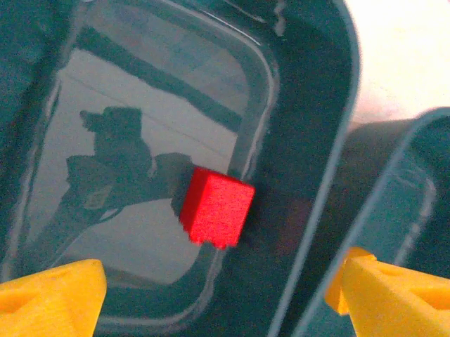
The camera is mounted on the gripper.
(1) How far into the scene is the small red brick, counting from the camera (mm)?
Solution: about 164 mm
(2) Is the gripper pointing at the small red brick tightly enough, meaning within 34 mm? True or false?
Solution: true
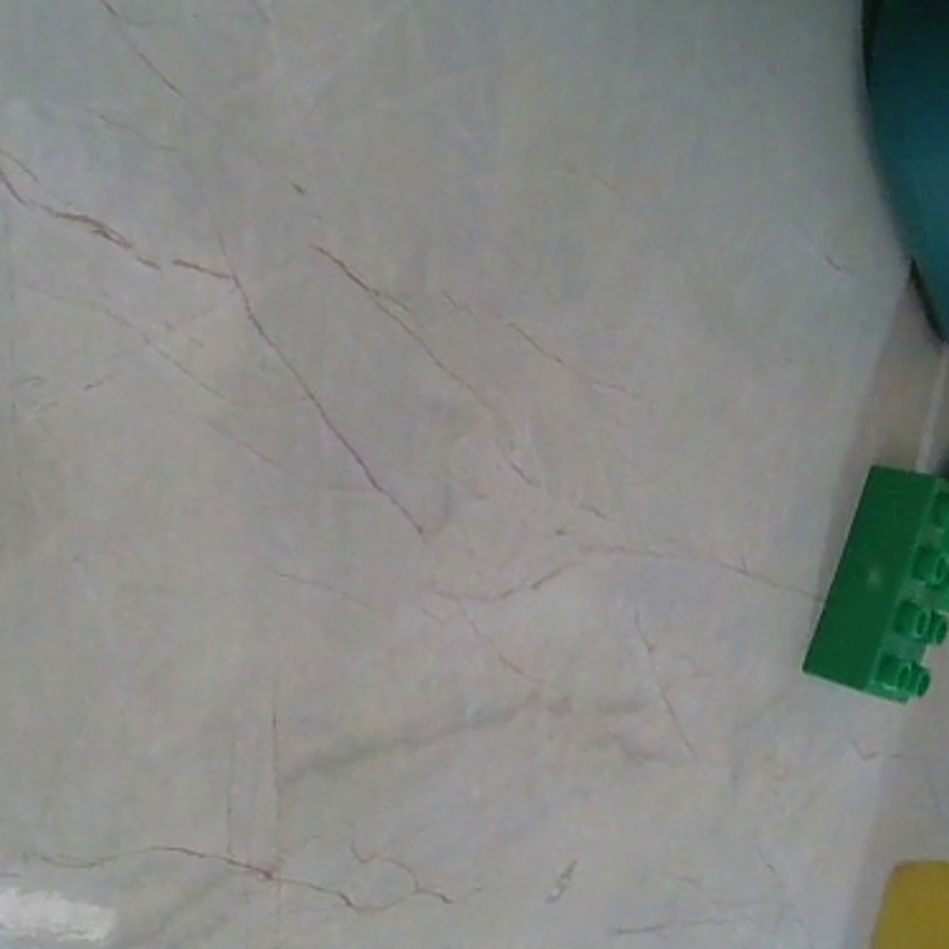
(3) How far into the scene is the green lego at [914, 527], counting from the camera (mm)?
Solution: about 272 mm
